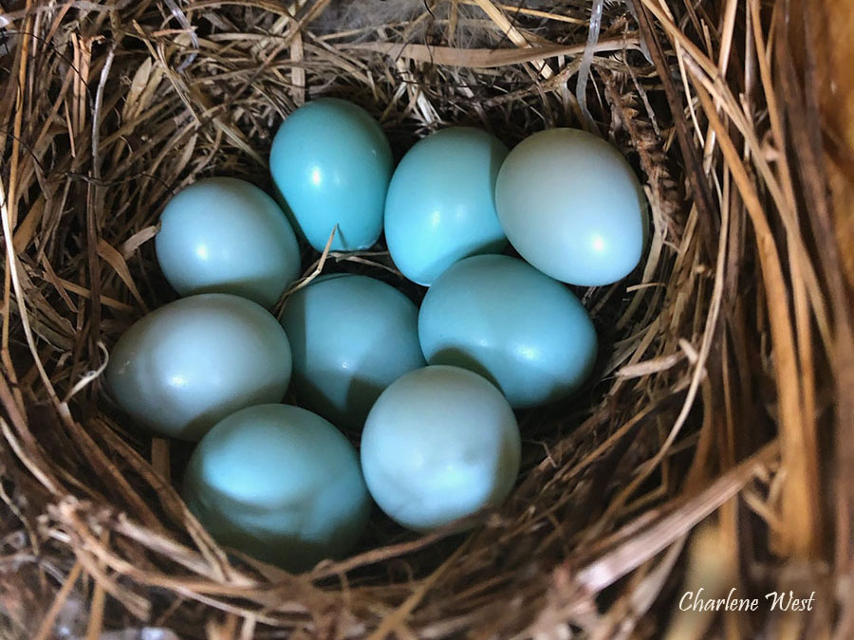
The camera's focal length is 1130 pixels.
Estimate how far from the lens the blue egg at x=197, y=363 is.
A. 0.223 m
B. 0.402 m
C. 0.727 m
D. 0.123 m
D

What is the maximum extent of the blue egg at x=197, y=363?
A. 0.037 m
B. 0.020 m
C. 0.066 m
B

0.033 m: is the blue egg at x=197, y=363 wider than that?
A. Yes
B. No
B

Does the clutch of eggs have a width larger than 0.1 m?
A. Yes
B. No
B

